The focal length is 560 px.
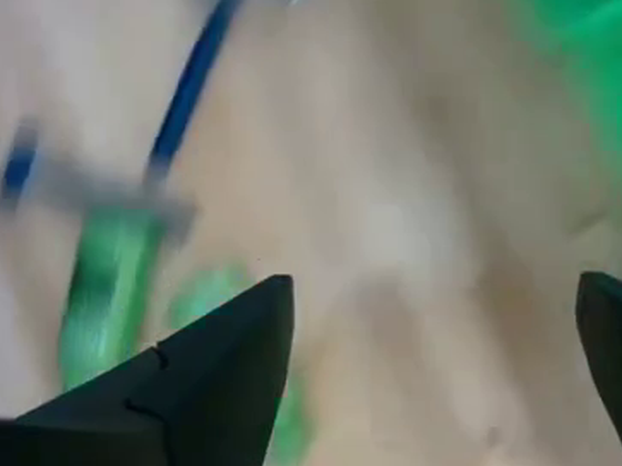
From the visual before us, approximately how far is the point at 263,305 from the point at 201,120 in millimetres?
237

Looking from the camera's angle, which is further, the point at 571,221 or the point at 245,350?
the point at 571,221

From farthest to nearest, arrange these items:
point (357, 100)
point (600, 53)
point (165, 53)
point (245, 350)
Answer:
point (165, 53) → point (357, 100) → point (600, 53) → point (245, 350)

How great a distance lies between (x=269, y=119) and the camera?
301mm

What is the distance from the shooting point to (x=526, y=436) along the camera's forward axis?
25.8cm

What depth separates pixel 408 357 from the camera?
276mm

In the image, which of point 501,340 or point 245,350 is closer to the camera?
point 245,350

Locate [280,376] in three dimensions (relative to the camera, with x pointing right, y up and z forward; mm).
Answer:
(-5, -25, 101)

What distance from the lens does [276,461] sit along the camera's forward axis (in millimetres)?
270

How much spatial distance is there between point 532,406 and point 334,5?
22.6 centimetres

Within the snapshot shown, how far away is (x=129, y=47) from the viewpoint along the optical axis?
32.6 cm

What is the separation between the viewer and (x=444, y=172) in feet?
0.90

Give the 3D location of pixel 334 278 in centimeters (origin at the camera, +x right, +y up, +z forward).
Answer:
(1.3, -2.3, 28.8)

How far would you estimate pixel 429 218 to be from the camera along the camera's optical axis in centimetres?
27.5

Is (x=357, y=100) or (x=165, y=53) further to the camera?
(x=165, y=53)

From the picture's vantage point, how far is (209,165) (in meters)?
0.31

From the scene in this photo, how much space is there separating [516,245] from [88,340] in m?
0.22

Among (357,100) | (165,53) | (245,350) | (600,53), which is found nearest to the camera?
(245,350)

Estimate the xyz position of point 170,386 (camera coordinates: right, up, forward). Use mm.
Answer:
(-16, -18, 68)

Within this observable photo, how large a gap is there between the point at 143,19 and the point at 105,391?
29.9 centimetres

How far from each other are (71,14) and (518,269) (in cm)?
28.7

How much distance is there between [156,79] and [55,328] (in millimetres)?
147

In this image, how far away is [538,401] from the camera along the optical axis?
0.26m
